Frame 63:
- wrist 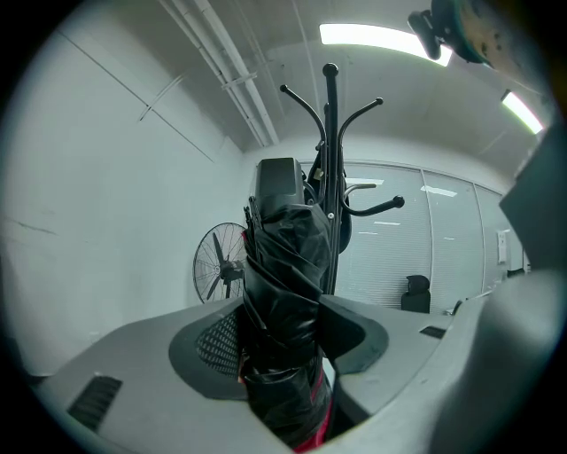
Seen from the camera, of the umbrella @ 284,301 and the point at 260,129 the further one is the point at 260,129.
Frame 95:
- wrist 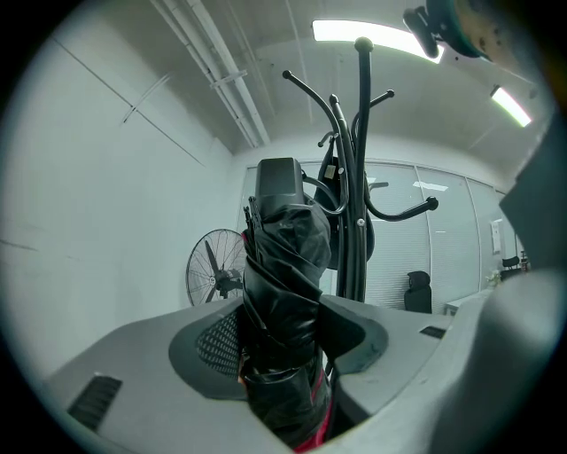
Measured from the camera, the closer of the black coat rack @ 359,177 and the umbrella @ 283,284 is the umbrella.
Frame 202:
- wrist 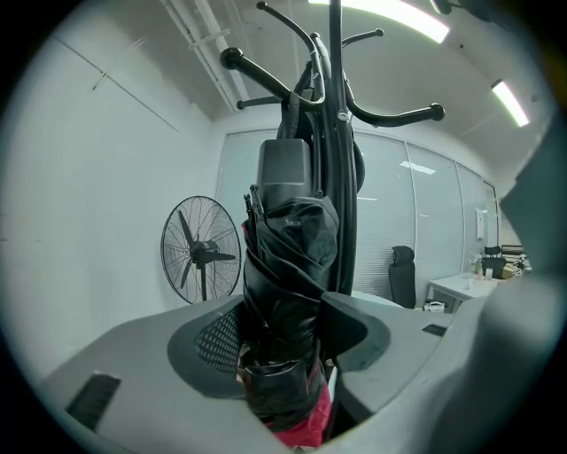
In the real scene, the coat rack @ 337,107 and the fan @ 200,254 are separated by 106.8 centimetres, point to point.
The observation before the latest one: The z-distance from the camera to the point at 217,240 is 104.3 centimetres.
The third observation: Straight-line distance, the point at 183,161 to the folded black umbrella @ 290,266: 177.7 centimetres.
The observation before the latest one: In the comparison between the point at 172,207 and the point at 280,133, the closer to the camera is the point at 172,207.
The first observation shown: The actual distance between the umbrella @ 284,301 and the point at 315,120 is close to 43.4 centimetres.
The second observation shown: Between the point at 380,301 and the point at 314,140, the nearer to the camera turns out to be the point at 380,301.
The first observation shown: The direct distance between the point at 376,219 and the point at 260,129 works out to 193.5 centimetres.
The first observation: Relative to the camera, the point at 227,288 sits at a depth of 107.5 centimetres.
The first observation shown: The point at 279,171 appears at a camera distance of 10.6 centimetres.
